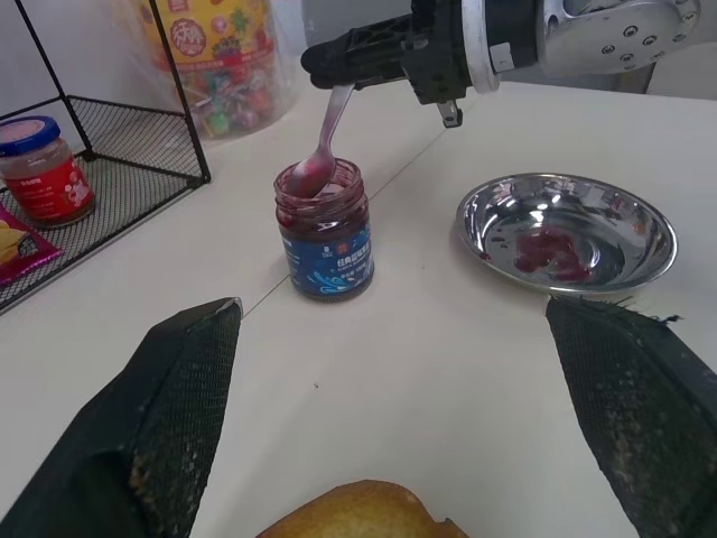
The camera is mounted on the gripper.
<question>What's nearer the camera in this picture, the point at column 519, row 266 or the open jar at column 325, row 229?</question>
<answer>The open jar at column 325, row 229</answer>
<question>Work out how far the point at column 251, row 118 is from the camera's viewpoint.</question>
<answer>About 52.0 cm</answer>
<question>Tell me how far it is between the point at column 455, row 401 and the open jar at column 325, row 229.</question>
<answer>About 11.8 cm</answer>
